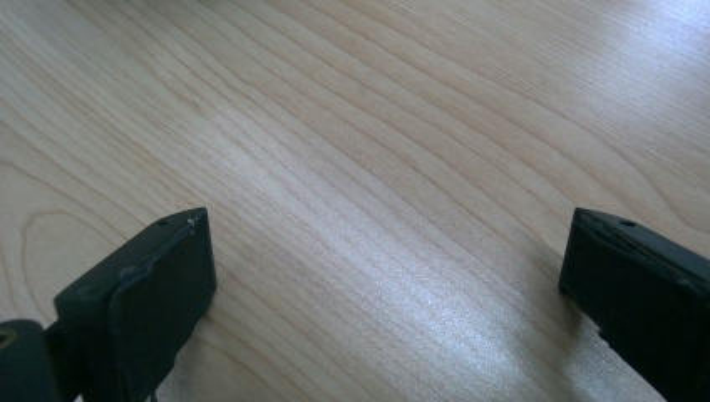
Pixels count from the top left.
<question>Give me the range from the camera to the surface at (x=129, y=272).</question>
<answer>6 cm from the camera.</answer>
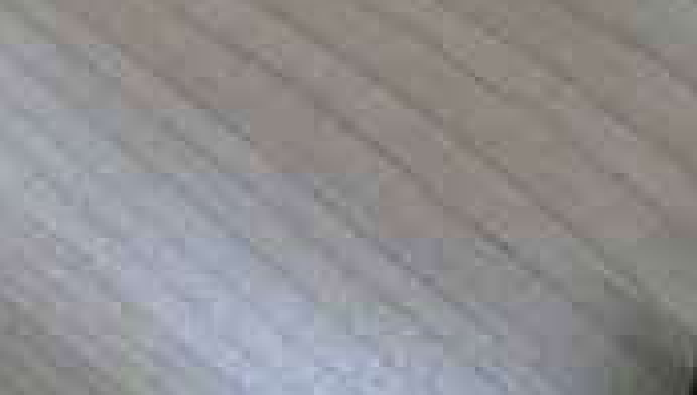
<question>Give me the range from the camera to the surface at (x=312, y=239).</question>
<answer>11 cm from the camera.</answer>
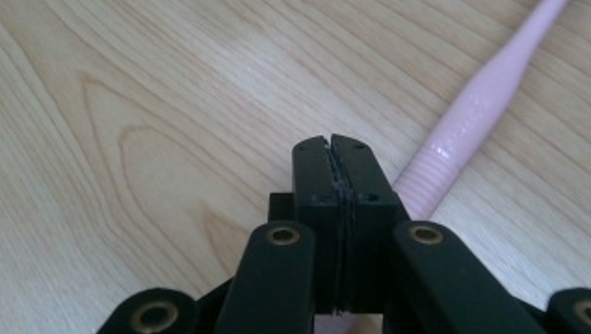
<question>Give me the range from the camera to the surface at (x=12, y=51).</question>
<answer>15 cm from the camera.</answer>
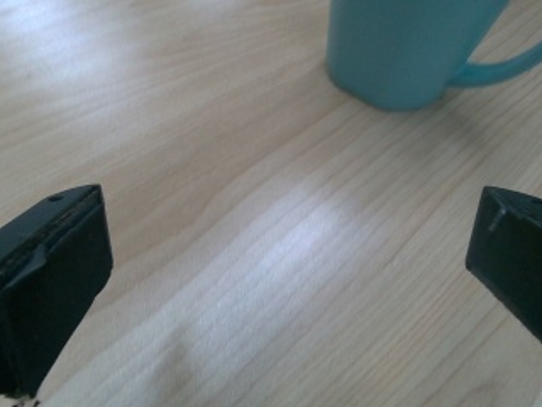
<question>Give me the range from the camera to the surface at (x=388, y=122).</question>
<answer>20 cm from the camera.</answer>
